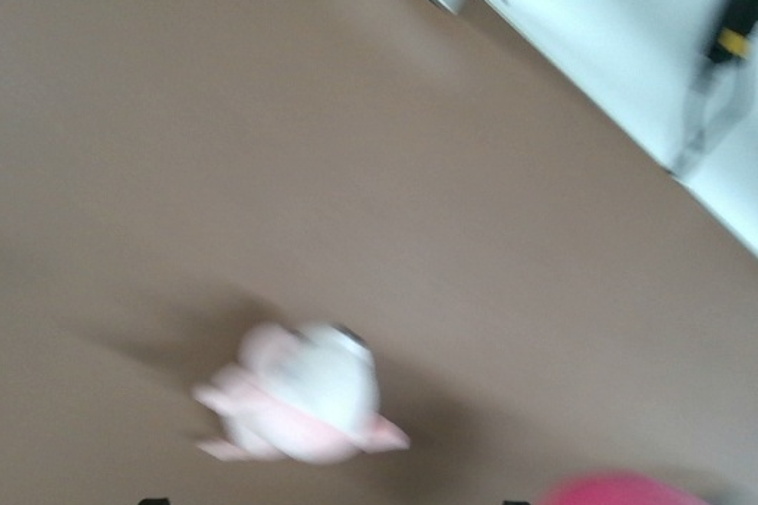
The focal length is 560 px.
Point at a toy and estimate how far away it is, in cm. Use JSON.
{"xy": [298, 399], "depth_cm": 41.6}
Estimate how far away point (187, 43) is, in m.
0.483
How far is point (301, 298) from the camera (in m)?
0.568
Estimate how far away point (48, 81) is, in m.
0.452
